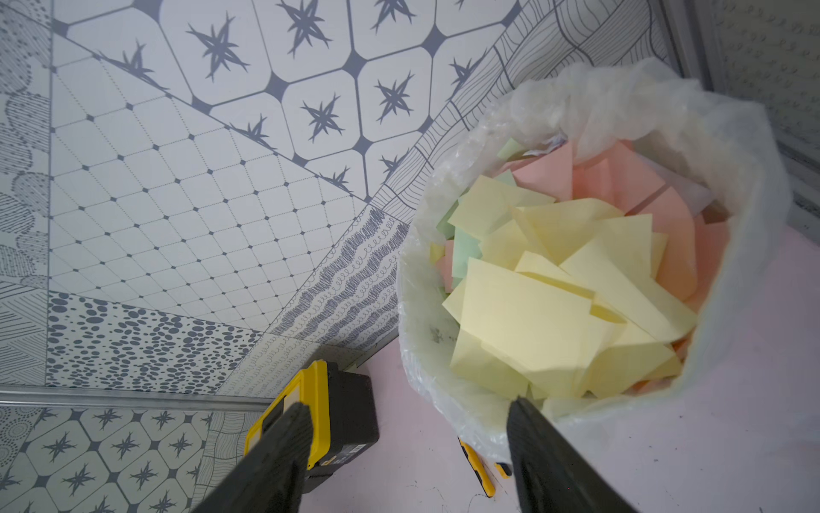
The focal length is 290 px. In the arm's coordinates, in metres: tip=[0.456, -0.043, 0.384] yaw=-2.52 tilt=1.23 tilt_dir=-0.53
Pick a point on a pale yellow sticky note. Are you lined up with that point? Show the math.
Pale yellow sticky note: at (474, 364)
Going straight down, the gripper lands at: (674, 442)
Offset right in the image ≈ -0.043 m
Offset up in the image ≈ 0.038 m
Image right, in the arm's axes = (cos(yaw), sin(yaw)) = (cos(-2.52), sin(-2.52)) = (-0.813, -0.582)
Image up, in the arm's axes = (-sin(yaw), cos(yaw)) = (0.582, -0.813)
Move = offset right * image right + offset up * image up = -0.043 * (-0.813, -0.582) + 0.038 * (0.582, -0.813) = (0.057, -0.006) m
Goal = tip + move = (0.456, -0.043) + (0.057, -0.006) = (0.513, -0.049) m
Length of the move = sqrt(0.057^2 + (-0.006)^2) = 0.057 m
Lined up (within 0.02 m)? 0.057 >= 0.02, so no
